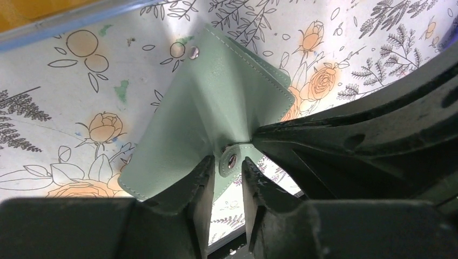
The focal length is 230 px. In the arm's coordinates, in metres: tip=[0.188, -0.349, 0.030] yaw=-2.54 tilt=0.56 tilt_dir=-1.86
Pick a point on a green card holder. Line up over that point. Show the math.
Green card holder: at (228, 96)
Going straight down, the gripper lands at: (225, 159)
Error right in the picture ≈ 0.002 m
Error up in the picture ≈ 0.044 m
Picture right, in the arm's axes = (cos(yaw), sin(yaw)) = (cos(-2.54), sin(-2.54)) = (-0.824, -0.566)
Picture up, in the arm's axes = (-sin(yaw), cos(yaw)) = (0.566, -0.824)
Move = error right × picture right + error up × picture up = 0.002 × (-0.824, -0.566) + 0.044 × (0.566, -0.824) = (0.023, -0.037) m
New position = tip + move = (0.188, -0.349) + (0.023, -0.037) = (0.211, -0.386) m
Distance to move = √(0.023² + (-0.037)²) = 0.044 m
Lined up to begin with (within 0.02 m)? 0.044 ≥ 0.02, so no
